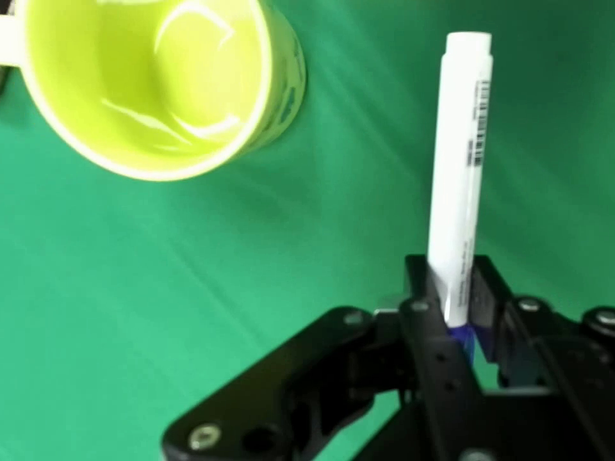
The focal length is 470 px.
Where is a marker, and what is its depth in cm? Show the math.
Position in the image: (467, 64)
Opposite edges: (432, 191), (479, 195)
Size in pixels = sqrt((479 - 432)^2 + (195 - 191)^2) = 47 px
True size: about 1.5 cm
Depth = focal length * true size / size in pixels = 470 * 1.5 / 47 = 15.0 cm
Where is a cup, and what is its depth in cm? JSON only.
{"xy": [165, 79], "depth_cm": 24.4}
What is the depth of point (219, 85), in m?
0.246
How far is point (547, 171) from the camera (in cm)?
26.3
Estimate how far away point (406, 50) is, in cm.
24.6
